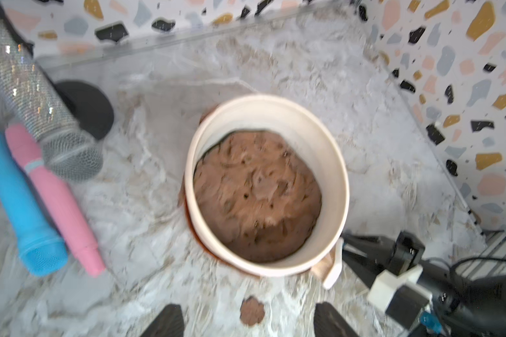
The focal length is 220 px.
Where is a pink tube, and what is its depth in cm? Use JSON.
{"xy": [53, 189], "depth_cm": 31.8}
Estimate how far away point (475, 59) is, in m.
0.49
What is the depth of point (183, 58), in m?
0.45
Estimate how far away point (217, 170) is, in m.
0.30
